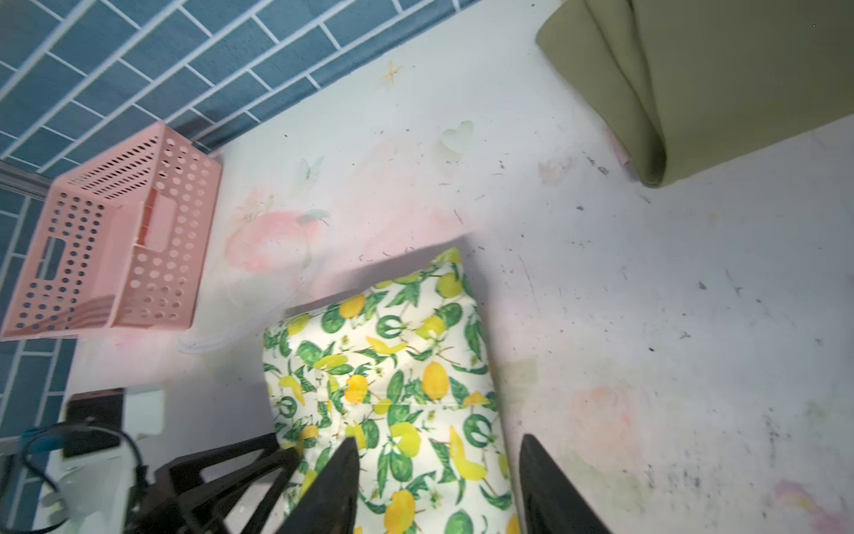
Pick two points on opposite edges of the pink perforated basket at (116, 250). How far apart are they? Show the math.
Actual size ≈ 31.1 cm
Edge pixels: (96, 329), (134, 135)
Size in pixels = √((134 - 96)² + (329 - 135)²) = 198 px
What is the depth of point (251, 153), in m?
0.435
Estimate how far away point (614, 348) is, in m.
0.206
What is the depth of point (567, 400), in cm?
20.9
